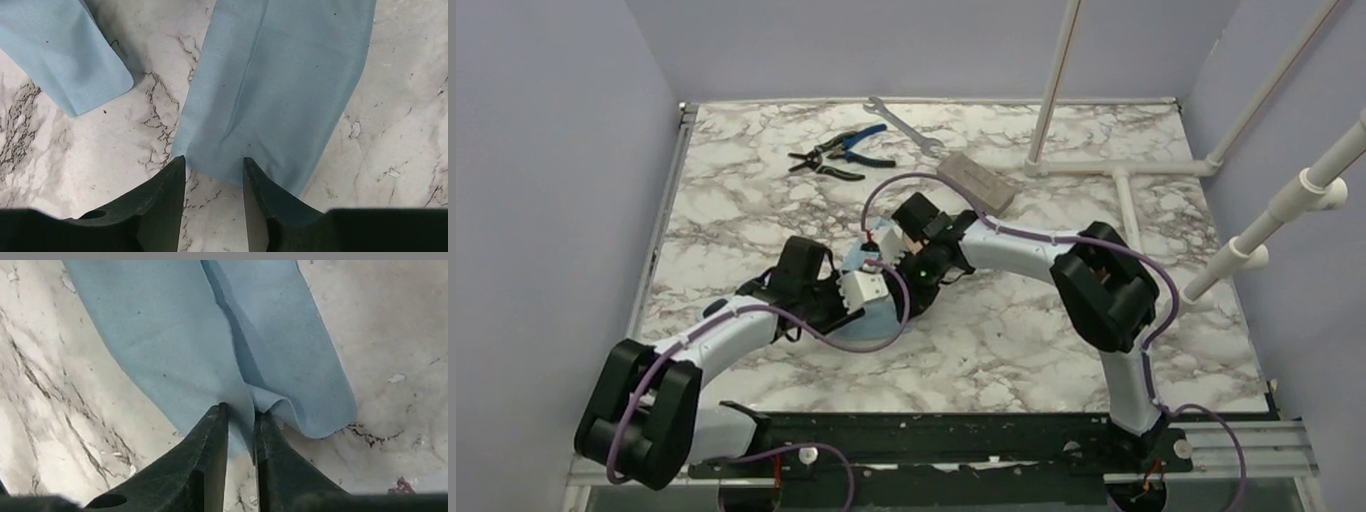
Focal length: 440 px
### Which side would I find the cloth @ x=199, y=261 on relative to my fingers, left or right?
left

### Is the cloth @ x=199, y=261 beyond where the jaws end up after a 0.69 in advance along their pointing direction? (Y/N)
Y

